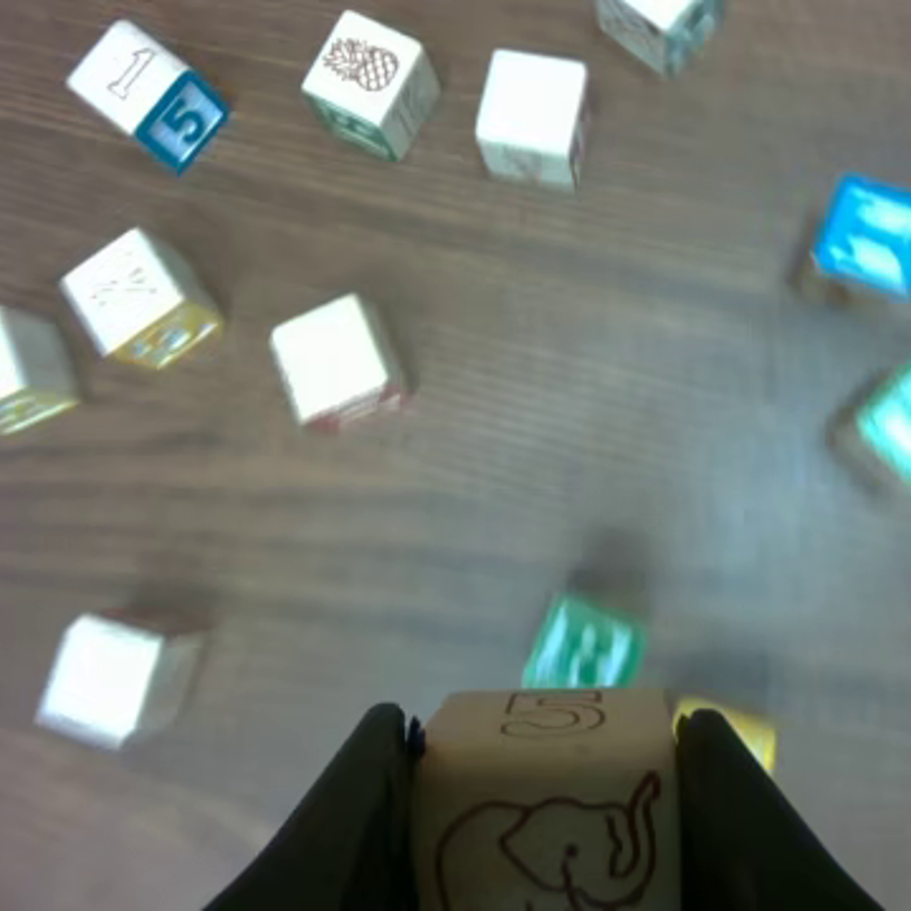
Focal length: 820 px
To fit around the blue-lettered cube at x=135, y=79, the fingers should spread 3 cm.
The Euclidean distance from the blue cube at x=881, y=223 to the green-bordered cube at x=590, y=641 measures 15 cm.
